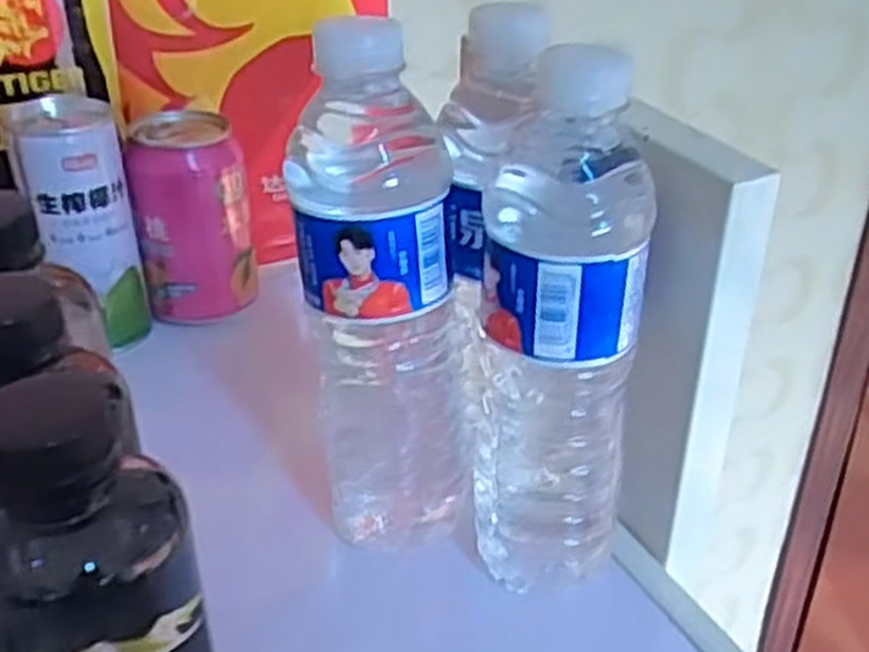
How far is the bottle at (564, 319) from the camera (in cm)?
38.0
